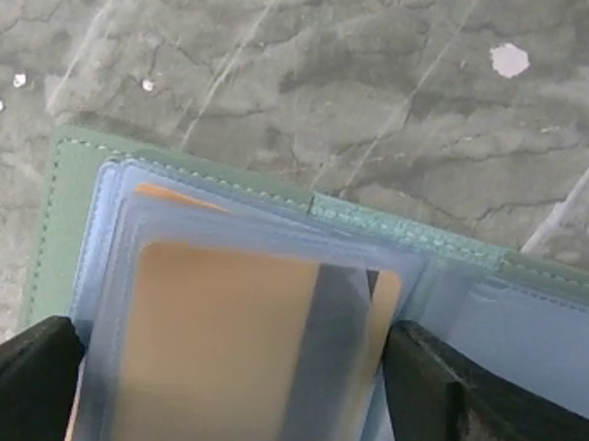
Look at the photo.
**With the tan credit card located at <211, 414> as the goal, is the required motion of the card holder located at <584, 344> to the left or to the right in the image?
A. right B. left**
B

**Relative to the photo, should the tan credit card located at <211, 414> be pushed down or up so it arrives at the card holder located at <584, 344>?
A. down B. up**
B

